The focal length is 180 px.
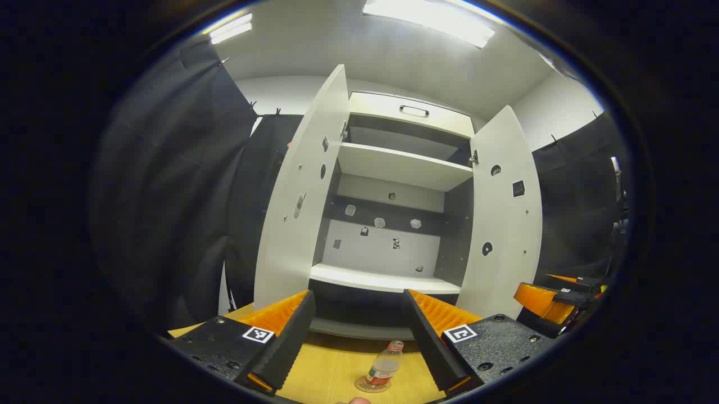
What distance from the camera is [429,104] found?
0.575m

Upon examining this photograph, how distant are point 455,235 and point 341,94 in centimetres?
65.4

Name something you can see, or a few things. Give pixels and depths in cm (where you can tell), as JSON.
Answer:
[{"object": "worktop", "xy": [325, 370]}, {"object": "cabinet", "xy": [393, 186], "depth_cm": 78.4}, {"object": "small round coaster", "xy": [363, 385]}, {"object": "bottle", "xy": [385, 364]}]

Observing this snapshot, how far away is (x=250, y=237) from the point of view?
91.8 centimetres

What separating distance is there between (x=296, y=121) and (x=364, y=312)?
52.09 inches

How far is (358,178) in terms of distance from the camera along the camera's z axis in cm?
79.3

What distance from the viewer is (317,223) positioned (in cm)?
44.3

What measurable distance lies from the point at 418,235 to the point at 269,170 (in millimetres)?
922

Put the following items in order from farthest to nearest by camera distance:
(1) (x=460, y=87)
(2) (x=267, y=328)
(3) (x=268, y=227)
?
(1) (x=460, y=87)
(3) (x=268, y=227)
(2) (x=267, y=328)

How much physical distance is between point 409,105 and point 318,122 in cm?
45.3

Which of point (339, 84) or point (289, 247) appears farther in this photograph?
point (339, 84)

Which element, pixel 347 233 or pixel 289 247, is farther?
pixel 347 233

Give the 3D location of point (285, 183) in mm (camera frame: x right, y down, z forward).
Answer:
(-107, -35, 244)

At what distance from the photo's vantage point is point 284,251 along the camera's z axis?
0.885 ft

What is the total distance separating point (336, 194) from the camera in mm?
775

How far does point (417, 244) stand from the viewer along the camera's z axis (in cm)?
72.6

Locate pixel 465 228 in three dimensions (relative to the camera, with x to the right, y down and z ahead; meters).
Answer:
(0.364, 0.090, 0.532)

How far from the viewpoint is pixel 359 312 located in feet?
1.947
